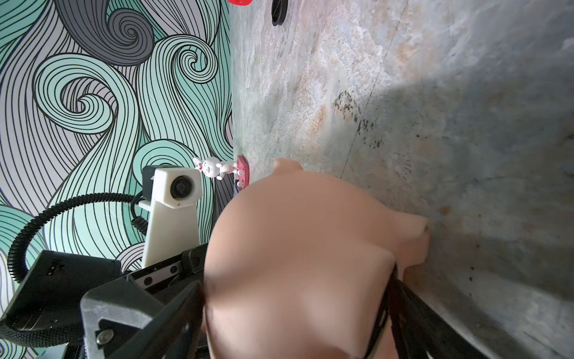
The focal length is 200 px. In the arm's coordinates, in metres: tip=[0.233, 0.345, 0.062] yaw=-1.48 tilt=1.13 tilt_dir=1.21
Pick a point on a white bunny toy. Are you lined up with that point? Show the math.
White bunny toy: pixel (214, 168)
Where the gripper would land if lowered straight down: (293, 292)
Offset right in the image ~ -0.382 m
Offset up in the image ~ 0.047 m
Image right, in the arm's axes = (cos(yaw), sin(yaw)) = (cos(-1.48), sin(-1.48)) = (0.091, -0.996)
Image up, in the arm's axes = (-sin(yaw), cos(yaw)) = (0.996, 0.091)
Move = offset right * image right + offset up * image up = -0.382 * (0.091, -0.996) + 0.047 * (0.996, 0.091) = (0.012, 0.385) m
Goal = tip + move = (0.233, 0.345) + (0.012, 0.385) = (0.245, 0.730) m
Length of the move = sqrt(0.012**2 + 0.385**2) = 0.385 m
Lined up (within 0.02 m)? 0.385 >= 0.02, so no
